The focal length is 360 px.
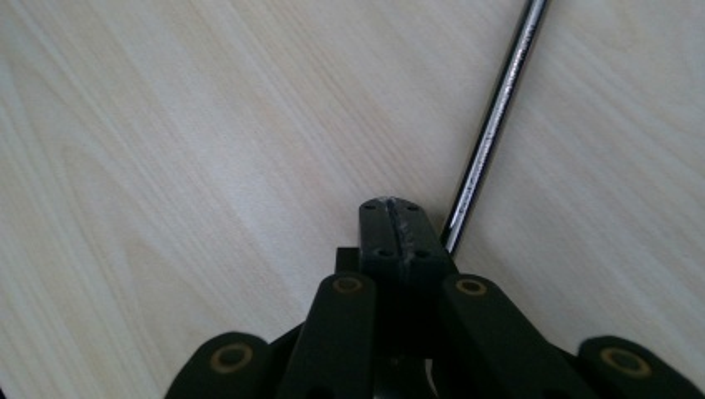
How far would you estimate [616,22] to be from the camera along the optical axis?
107 mm

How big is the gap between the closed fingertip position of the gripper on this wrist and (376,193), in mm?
9

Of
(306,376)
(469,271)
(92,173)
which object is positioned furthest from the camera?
(92,173)

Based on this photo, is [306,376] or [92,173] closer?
[306,376]

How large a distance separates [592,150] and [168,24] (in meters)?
0.15

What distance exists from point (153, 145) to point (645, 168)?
6.20 inches

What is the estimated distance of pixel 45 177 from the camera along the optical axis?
13.3cm

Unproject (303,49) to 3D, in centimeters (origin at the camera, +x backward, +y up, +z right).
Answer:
(-12.0, 5.0, -1.6)

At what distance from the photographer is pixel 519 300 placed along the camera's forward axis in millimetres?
107

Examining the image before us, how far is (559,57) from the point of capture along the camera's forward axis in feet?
0.36

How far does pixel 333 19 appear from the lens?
4.70 inches

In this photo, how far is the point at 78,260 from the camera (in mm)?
129

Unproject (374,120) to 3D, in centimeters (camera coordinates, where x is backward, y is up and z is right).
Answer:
(-11.6, 2.5, 0.7)

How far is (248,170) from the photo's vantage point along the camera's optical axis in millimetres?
121

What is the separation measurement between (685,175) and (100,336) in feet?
0.64

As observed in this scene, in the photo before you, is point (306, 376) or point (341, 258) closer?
point (306, 376)

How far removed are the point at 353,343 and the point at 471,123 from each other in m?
0.08

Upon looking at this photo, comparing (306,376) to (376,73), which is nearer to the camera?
(306,376)

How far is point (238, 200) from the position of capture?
0.398 feet

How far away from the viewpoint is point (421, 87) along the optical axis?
114 mm

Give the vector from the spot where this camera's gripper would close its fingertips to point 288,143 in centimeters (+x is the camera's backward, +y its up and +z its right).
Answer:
(-0.7, 2.5, -3.0)

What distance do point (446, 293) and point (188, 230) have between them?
93 mm

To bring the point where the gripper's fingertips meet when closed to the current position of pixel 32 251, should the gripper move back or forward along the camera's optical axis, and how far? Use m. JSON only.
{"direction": "forward", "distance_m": 0.020}

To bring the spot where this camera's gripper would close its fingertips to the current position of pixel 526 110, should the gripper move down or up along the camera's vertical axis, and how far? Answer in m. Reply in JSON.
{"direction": "up", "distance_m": 0.034}

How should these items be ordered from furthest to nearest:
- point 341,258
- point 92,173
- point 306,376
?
point 92,173
point 341,258
point 306,376

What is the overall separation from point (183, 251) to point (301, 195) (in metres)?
0.05

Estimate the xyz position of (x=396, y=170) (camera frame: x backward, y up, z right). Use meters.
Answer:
(-0.114, 0.009, 0.014)
